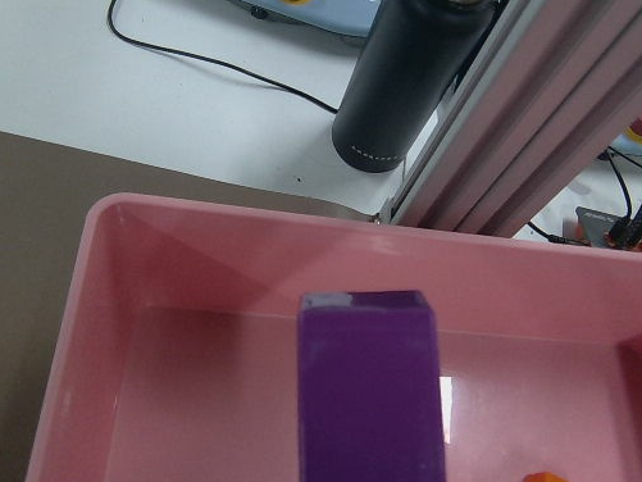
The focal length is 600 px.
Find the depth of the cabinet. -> I can't tell, because I don't see any cabinet.
What's the depth to the aluminium post near 555,85? -> Approx. 22.0cm.
How far off is the black bottle from whoever took this picture? -> Approx. 39.7cm.
